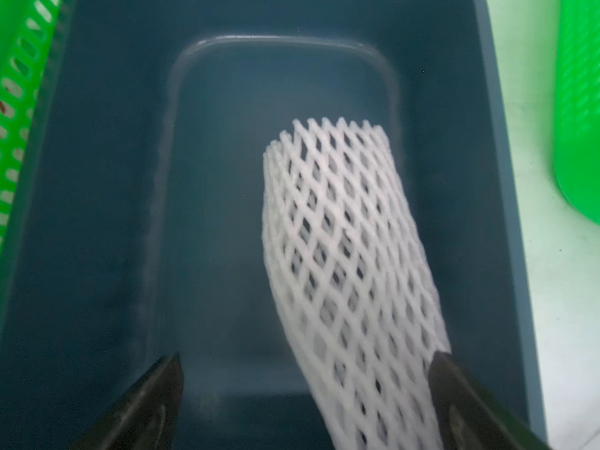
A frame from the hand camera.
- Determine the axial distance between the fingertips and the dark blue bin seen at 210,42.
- About 13.0 cm.
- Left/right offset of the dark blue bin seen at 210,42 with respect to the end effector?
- Left: 5.7 cm.
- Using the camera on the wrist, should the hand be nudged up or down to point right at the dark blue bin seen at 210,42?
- Up.
